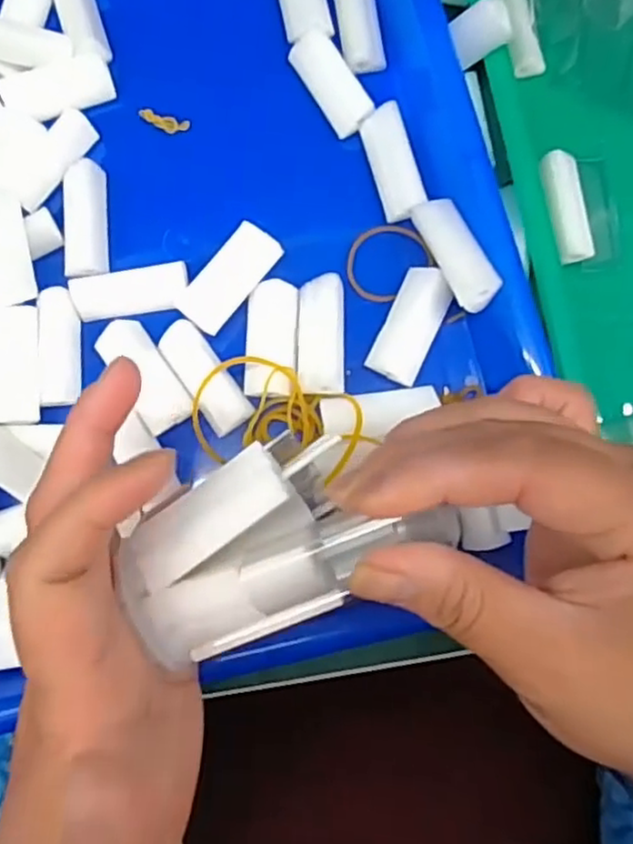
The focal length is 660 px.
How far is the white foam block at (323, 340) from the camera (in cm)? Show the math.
Edges: (320, 275), (320, 393)
True size ≈ 4.7 cm
Size in the image = 393 − 275 = 118 px
Depth = focal length × true size ÷ size in the image = 660 × 4.7 ÷ 118 = 26.3 cm
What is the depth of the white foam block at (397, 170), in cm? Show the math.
Edges: (374, 109), (409, 216)
True size ≈ 4.7 cm
Size in the image = √((409 − 374)² + (216 − 109)²) = 113 px
Depth = focal length × true size ÷ size in the image = 660 × 4.7 ÷ 113 = 27.5 cm
